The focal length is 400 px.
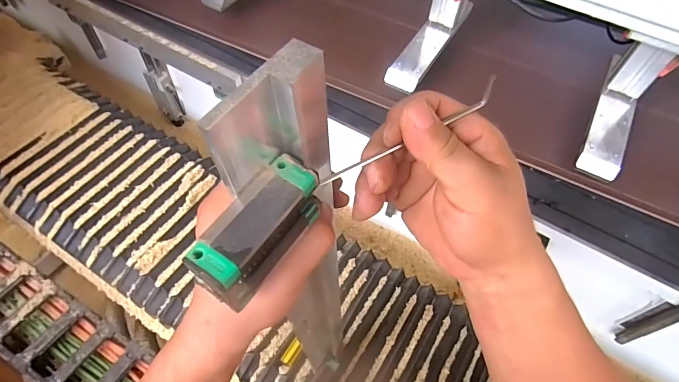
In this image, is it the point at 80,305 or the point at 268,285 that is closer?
the point at 268,285

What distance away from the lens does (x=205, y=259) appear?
190 millimetres

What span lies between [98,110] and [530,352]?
1.221 m

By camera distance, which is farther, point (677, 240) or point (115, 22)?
point (115, 22)

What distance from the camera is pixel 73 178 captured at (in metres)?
0.995

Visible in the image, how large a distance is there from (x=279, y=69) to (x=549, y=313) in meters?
0.220

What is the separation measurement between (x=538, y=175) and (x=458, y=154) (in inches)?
27.31

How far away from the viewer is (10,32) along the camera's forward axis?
4.292 ft

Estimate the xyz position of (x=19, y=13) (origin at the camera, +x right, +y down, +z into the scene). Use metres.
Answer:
(-1.245, -0.689, 1.572)

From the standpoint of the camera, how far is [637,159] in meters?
0.897

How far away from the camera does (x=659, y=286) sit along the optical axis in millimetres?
720

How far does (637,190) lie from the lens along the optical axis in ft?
2.950

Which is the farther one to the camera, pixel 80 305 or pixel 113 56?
pixel 113 56

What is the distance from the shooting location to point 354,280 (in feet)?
2.823

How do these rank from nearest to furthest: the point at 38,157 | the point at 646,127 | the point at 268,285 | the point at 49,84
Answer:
the point at 268,285 < the point at 646,127 < the point at 38,157 < the point at 49,84

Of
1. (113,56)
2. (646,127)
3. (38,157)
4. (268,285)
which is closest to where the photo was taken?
(268,285)

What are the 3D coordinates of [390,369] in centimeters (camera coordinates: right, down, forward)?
(9.7, 33.8, 76.4)

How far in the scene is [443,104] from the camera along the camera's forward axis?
0.249 m

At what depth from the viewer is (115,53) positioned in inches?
53.77

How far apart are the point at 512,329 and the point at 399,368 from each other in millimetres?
555

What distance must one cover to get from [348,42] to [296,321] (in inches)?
28.44

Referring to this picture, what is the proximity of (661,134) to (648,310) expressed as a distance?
364mm

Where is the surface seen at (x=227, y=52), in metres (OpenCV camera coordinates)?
(-0.290, -0.357, 1.045)
